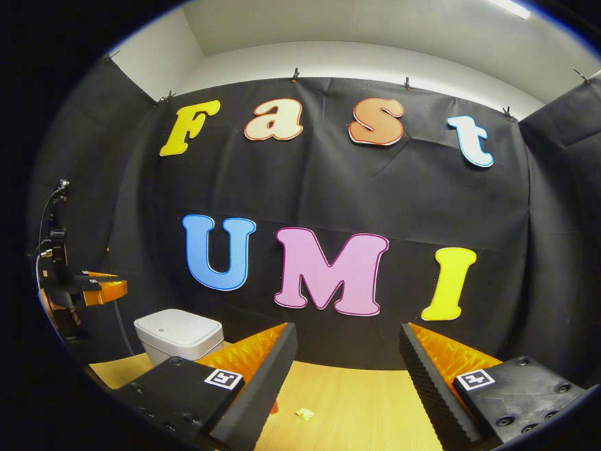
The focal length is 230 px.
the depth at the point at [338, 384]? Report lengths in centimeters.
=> 57.0 cm
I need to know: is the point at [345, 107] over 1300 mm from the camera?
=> No
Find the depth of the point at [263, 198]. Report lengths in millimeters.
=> 720 mm
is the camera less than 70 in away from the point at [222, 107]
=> Yes
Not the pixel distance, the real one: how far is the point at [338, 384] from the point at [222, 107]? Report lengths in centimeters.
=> 133.3 cm
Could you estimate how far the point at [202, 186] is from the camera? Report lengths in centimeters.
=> 76.8 cm
